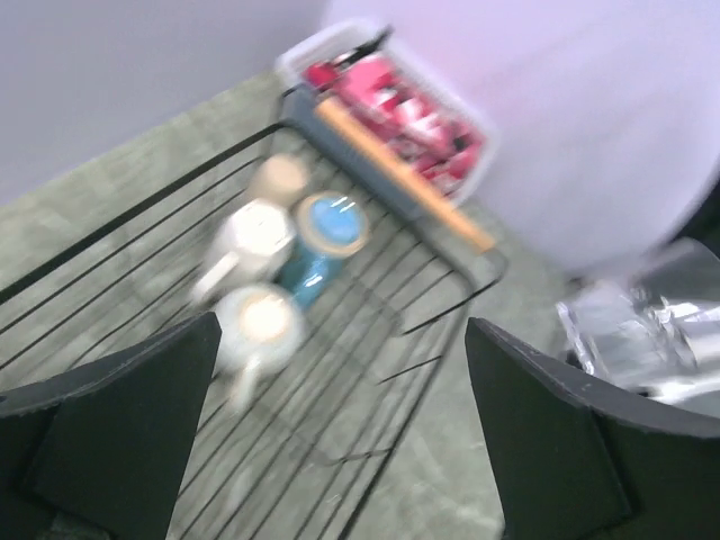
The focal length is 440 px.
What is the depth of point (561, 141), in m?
0.755
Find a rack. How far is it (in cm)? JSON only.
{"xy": [290, 467], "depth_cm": 48.4}
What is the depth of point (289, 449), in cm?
49.3
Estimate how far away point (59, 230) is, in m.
0.495
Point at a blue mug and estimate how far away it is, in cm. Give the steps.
Pixel: (333, 230)
Edge pixels: (297, 227), (341, 266)
Size in the image = √((341 - 297)² + (266 - 227)²) = 59 px
Actual size ≈ 6.6 cm
Distance from the camera = focal length × actual size / size in the image = 440 × 6.6 / 59 = 49.2 cm
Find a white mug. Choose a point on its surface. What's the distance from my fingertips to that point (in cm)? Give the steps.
Where the fingertips would meet: at (340, 325), depth ≈ 14.9 cm
White mug: at (251, 246), depth ≈ 43.9 cm
Forward = object depth - fingertip depth = 43.9 - 14.9 = 29.0 cm
Right of the fingertips ≈ -10.1 cm
Down from the fingertips ≈ -4.3 cm
Distance = √(forward² + right² + down²) = √(29.0² + (-10.1)² + (-4.3)²) = 31.0 cm
